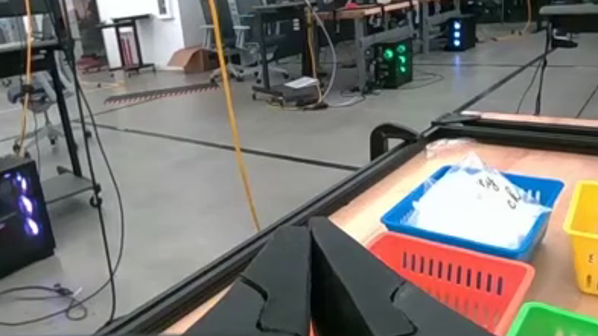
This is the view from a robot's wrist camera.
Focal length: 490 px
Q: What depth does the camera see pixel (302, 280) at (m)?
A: 0.08
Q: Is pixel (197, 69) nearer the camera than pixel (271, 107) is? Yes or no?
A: No.
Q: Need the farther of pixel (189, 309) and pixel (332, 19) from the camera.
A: pixel (332, 19)
